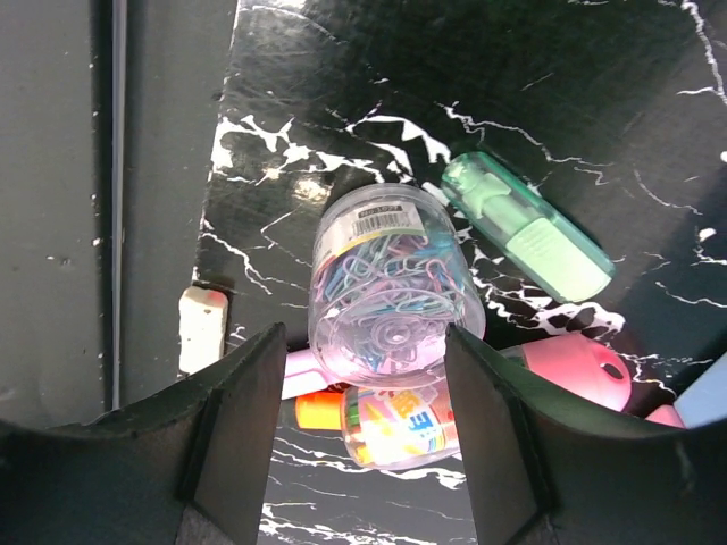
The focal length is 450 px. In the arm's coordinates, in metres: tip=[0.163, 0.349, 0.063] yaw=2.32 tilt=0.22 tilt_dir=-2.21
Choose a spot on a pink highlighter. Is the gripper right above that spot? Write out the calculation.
Pink highlighter: pixel (574, 368)
Going straight down, the gripper lands at: (362, 335)
Error right in the picture ~ 0.092 m
Error up in the picture ~ -0.045 m
Picture right, in the arm's axes = (cos(yaw), sin(yaw)) = (cos(2.32), sin(2.32)) = (-0.681, 0.732)
Picture up, in the arm's axes = (-sin(yaw), cos(yaw)) = (-0.732, -0.681)
Move = error right * picture right + error up * picture up = 0.092 * (-0.681, 0.732) + (-0.045) * (-0.732, -0.681) = (-0.030, 0.098) m
New position = tip + move = (0.163, 0.349) + (-0.030, 0.098) = (0.133, 0.447) m
Length of the move = sqrt((-0.030)**2 + 0.098**2) = 0.102 m
Lined up (within 0.02 m)? 0.102 >= 0.02, so no
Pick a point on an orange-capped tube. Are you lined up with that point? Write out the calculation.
Orange-capped tube: pixel (392, 421)
Going straight down, the gripper lands at: (362, 335)
Error right in the picture ~ 0.013 m
Error up in the picture ~ -0.076 m
Picture right, in the arm's axes = (cos(yaw), sin(yaw)) = (cos(2.32), sin(2.32)) = (-0.681, 0.732)
Picture up, in the arm's axes = (-sin(yaw), cos(yaw)) = (-0.732, -0.681)
Move = error right * picture right + error up * picture up = 0.013 * (-0.681, 0.732) + (-0.076) * (-0.732, -0.681) = (0.047, 0.061) m
New position = tip + move = (0.163, 0.349) + (0.047, 0.061) = (0.210, 0.410) m
Length of the move = sqrt(0.047**2 + 0.061**2) = 0.077 m
Lined up (within 0.02 m)? 0.077 >= 0.02, so no
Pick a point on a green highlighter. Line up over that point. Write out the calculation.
Green highlighter: pixel (528, 227)
Going straight down, the gripper lands at: (362, 335)
Error right in the picture ~ 0.062 m
Error up in the picture ~ 0.019 m
Picture right, in the arm's axes = (cos(yaw), sin(yaw)) = (cos(2.32), sin(2.32)) = (-0.681, 0.732)
Picture up, in the arm's axes = (-sin(yaw), cos(yaw)) = (-0.732, -0.681)
Move = error right * picture right + error up * picture up = 0.062 * (-0.681, 0.732) + 0.019 * (-0.732, -0.681) = (-0.056, 0.032) m
New position = tip + move = (0.163, 0.349) + (-0.056, 0.032) = (0.107, 0.381) m
Length of the move = sqrt((-0.056)**2 + 0.032**2) = 0.064 m
Lined up already (within 0.02 m)? 0.064 >= 0.02, so no
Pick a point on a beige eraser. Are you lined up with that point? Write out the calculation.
Beige eraser: pixel (202, 329)
Going straight down, the gripper lands at: (362, 335)
Error right in the picture ~ -0.081 m
Error up in the picture ~ -0.045 m
Picture right, in the arm's axes = (cos(yaw), sin(yaw)) = (cos(2.32), sin(2.32)) = (-0.681, 0.732)
Picture up, in the arm's axes = (-sin(yaw), cos(yaw)) = (-0.732, -0.681)
Move = error right * picture right + error up * picture up = -0.081 * (-0.681, 0.732) + (-0.045) * (-0.732, -0.681) = (0.088, -0.029) m
New position = tip + move = (0.163, 0.349) + (0.088, -0.029) = (0.251, 0.320) m
Length of the move = sqrt(0.088**2 + (-0.029)**2) = 0.093 m
Lined up (within 0.02 m)? 0.093 >= 0.02, so no
